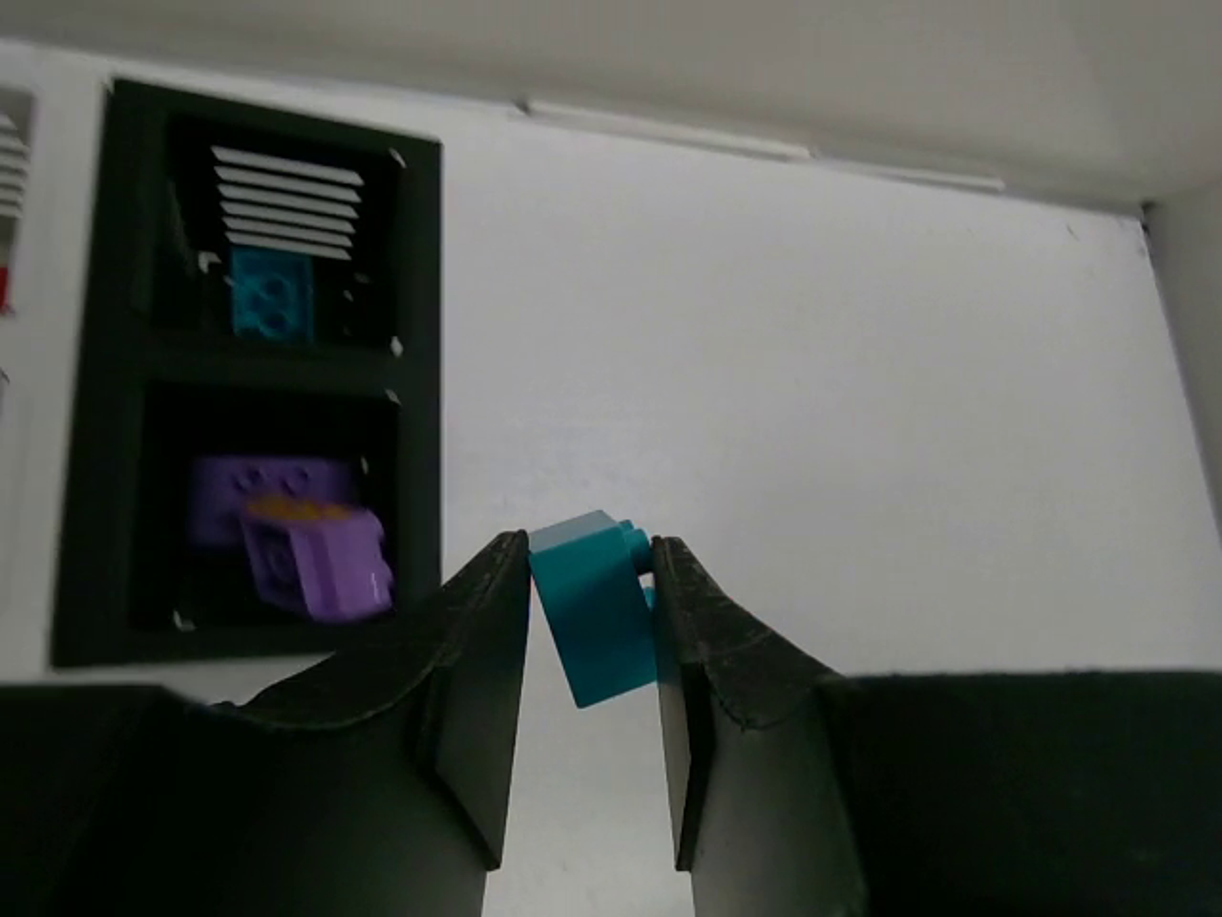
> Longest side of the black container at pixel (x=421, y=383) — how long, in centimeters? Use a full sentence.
From one end to the other, the black container at pixel (x=421, y=383) is roughly 18.4 centimeters.
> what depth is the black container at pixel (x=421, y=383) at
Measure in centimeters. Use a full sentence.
Looking through the camera, the black container at pixel (x=421, y=383) is about 25.9 centimeters away.
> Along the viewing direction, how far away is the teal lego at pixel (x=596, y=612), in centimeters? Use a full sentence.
The teal lego at pixel (x=596, y=612) lies at roughly 14.0 centimeters from the camera.
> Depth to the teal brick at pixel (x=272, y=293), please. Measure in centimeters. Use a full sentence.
The teal brick at pixel (x=272, y=293) has a depth from the camera of 32.6 centimeters.
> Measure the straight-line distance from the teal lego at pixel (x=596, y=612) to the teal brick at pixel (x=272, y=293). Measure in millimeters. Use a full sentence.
From the teal lego at pixel (x=596, y=612) to the teal brick at pixel (x=272, y=293) it is 259 millimeters.
